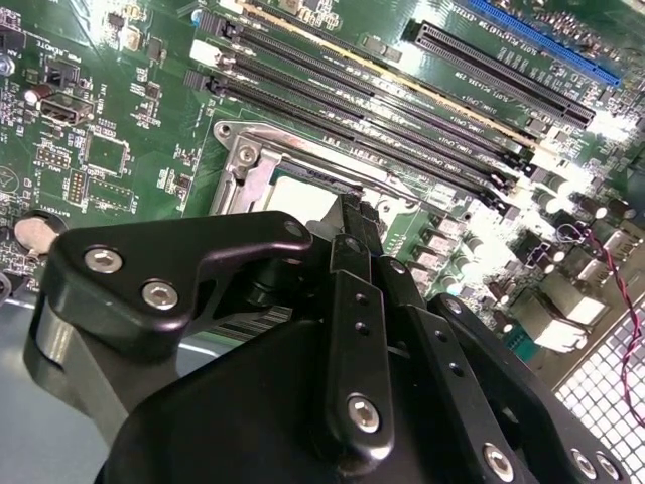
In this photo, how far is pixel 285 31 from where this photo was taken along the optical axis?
0.512 ft

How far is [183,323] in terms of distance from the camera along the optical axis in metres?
0.070

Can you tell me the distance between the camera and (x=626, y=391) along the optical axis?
16.0cm

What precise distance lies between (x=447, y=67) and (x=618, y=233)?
0.121 meters

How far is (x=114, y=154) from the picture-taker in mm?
176

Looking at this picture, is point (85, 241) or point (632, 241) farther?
point (632, 241)

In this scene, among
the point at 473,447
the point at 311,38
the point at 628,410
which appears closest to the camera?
the point at 473,447

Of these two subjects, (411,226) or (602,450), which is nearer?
(602,450)

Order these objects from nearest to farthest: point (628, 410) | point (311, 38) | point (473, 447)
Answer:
point (473, 447), point (311, 38), point (628, 410)

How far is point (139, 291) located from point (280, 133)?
120mm

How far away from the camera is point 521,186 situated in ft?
0.601

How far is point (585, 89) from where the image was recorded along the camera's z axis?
0.177m

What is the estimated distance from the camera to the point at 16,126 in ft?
0.549

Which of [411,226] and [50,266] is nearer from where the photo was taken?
[50,266]

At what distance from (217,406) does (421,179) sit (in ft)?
0.507

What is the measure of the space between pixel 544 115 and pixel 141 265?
7.18 inches

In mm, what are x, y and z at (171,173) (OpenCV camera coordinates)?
(-68, -30, 182)

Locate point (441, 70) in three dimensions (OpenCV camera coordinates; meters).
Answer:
(0.051, -0.072, 0.169)

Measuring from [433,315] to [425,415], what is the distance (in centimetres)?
2.9

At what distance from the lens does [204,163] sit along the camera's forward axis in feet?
0.594

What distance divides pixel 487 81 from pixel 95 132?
16.9cm

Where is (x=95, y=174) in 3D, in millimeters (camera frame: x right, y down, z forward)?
(-102, -29, 180)

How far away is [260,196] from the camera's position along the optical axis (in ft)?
0.596
